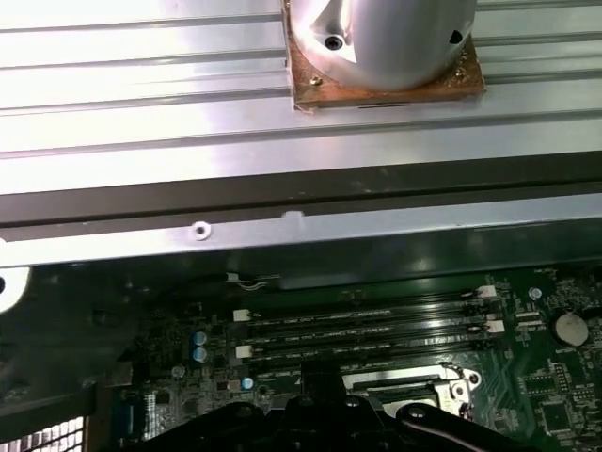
### Tell me the distance from the viewpoint to the spot at pixel (365, 319). (Unit: cm) No need to be exact.
23

### Please determine whether the spot at pixel (86, 335) is closer to the camera than the spot at pixel (32, 98). (yes/no)
Yes

### Give the depth of the spot at pixel (434, 180) relative to the camera. (Unit: cm) No need to be exact.
10

### Tell me the distance between the camera and the spot at pixel (284, 338). (Unit: cm) No need to be exact.
23

### how far away is the spot at pixel (58, 212) from the camera in this shot
(Unit: cm) No need to be exact.
9

